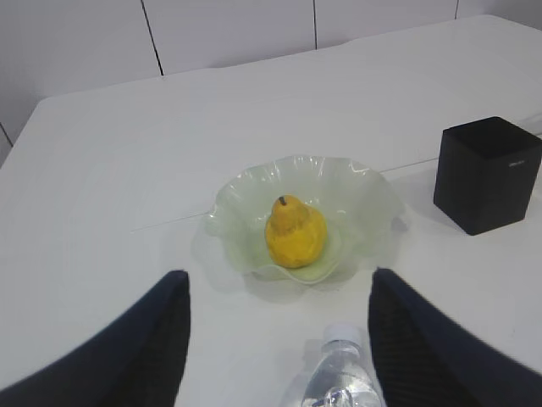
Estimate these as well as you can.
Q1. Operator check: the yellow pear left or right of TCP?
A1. right

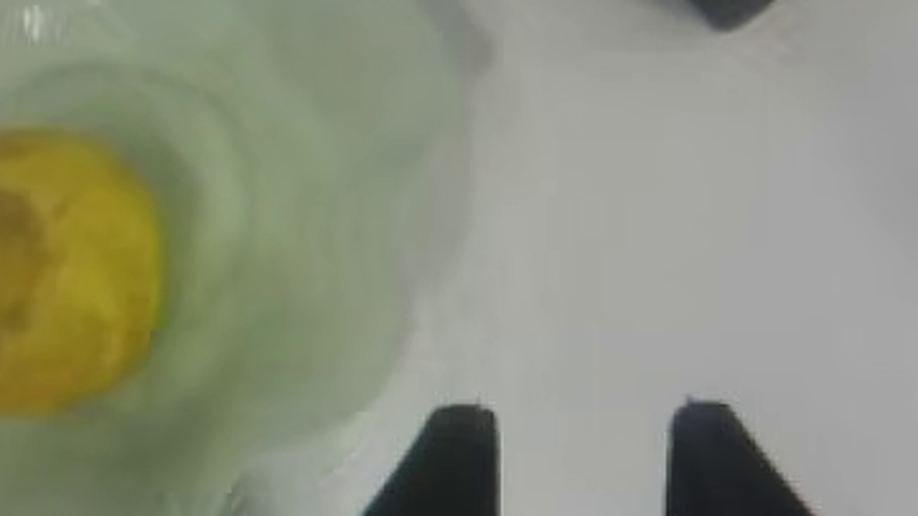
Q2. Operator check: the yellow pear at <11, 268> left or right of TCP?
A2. left

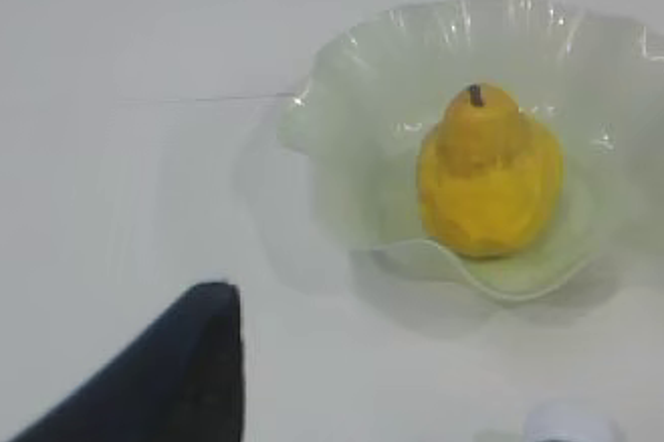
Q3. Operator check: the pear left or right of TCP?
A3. right

